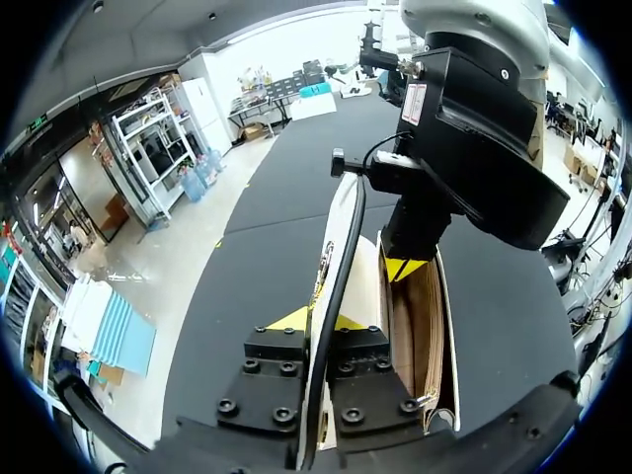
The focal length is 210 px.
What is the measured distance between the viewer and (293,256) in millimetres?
389

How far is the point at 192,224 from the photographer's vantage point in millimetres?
2326

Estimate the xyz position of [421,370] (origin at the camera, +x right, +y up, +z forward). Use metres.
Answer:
(0.108, -0.139, 0.161)

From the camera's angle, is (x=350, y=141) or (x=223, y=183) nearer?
(x=350, y=141)

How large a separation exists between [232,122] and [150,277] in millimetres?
4305

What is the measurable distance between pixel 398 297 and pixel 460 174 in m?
0.190

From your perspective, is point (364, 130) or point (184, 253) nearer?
point (364, 130)

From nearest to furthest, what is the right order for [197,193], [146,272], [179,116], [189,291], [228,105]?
[189,291], [146,272], [197,193], [179,116], [228,105]

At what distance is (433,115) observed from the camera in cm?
8.0

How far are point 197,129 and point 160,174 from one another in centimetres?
140.2

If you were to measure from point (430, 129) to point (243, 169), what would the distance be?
3456 millimetres

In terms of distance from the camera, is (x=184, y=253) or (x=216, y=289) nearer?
(x=216, y=289)

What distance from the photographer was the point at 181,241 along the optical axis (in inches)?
83.26

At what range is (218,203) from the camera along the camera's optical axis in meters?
2.503

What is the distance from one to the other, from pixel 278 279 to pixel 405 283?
0.705 ft

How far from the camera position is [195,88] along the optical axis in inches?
130.31

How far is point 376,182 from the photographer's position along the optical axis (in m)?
0.122

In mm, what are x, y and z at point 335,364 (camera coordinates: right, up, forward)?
(8, -52, 73)

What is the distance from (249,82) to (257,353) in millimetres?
5900

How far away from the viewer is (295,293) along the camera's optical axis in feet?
1.077

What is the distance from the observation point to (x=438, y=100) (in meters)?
0.072

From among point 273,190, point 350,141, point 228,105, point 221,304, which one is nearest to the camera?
point 221,304

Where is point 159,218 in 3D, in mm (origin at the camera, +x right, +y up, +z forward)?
(-2494, 263, 2659)
